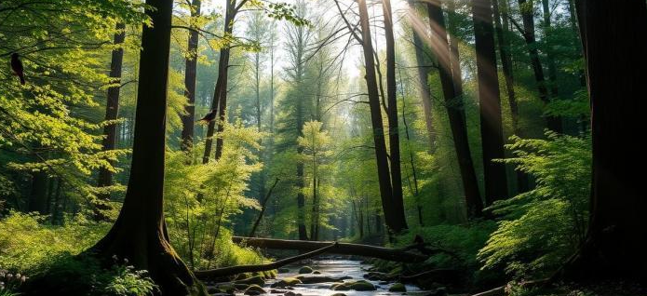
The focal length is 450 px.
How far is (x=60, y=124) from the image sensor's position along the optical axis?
6764 mm

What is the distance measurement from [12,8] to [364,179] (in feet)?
61.1

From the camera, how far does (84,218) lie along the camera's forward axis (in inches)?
403

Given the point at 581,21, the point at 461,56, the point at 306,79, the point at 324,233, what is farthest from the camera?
the point at 324,233

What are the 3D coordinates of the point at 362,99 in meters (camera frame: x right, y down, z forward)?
(2.97, -3.72, 34.36)

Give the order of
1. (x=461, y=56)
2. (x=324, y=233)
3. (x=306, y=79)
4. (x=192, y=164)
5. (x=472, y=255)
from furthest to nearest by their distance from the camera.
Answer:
(x=324, y=233)
(x=306, y=79)
(x=461, y=56)
(x=192, y=164)
(x=472, y=255)

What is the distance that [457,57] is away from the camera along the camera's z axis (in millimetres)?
15381

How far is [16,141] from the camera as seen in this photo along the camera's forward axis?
641 cm

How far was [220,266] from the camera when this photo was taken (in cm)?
1105

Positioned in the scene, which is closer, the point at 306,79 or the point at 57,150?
the point at 57,150

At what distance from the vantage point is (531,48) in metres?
14.6

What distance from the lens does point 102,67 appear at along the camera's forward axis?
60.6ft

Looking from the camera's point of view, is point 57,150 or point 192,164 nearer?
point 57,150

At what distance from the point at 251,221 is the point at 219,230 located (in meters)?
26.2

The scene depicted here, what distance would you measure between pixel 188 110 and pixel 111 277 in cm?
1253

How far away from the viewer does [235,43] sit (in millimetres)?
8990

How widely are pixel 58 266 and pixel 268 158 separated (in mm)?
38316

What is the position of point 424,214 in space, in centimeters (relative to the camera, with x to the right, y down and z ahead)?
(464, 304, 2077)

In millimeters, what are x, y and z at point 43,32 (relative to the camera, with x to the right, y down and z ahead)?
(-4139, -1712, 6616)

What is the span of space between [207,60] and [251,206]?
4.15 metres

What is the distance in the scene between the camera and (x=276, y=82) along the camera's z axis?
141ft

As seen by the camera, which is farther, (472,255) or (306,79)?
(306,79)

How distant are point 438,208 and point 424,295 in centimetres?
1149
